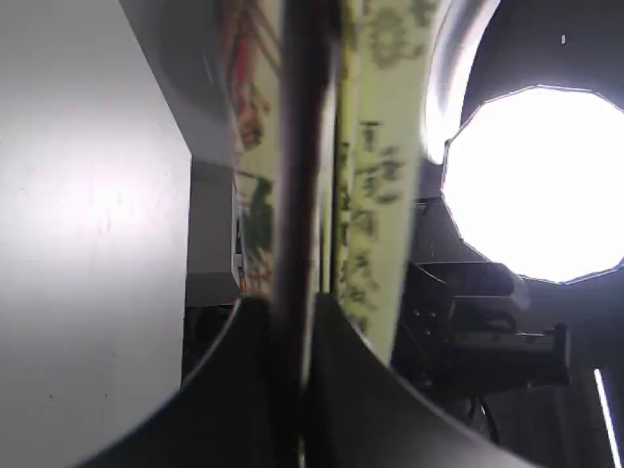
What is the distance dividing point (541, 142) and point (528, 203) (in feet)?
1.047

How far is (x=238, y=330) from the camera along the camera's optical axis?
0.100m

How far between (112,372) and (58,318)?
0.367 feet

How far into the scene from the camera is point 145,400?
0.561 m

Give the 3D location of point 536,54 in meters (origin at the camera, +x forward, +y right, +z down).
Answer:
(3.963, 1.490, -1.195)

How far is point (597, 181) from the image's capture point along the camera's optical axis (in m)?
3.058

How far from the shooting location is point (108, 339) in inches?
18.32

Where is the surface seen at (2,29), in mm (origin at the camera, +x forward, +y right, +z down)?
(305, -168, -111)

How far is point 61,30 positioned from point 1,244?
6.40 inches

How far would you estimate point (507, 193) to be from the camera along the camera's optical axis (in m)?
3.163

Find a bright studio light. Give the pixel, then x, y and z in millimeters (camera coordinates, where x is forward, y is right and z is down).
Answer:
[552,185], at (3107, 1232, -253)

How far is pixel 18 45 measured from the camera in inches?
12.72

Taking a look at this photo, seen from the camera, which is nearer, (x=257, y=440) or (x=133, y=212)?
(x=257, y=440)

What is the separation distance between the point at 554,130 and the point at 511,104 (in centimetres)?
25.0

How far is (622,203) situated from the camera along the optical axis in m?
3.059

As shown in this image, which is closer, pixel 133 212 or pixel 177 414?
pixel 177 414

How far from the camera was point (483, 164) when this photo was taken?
3145 mm

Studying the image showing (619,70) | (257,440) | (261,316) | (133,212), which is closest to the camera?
(257,440)
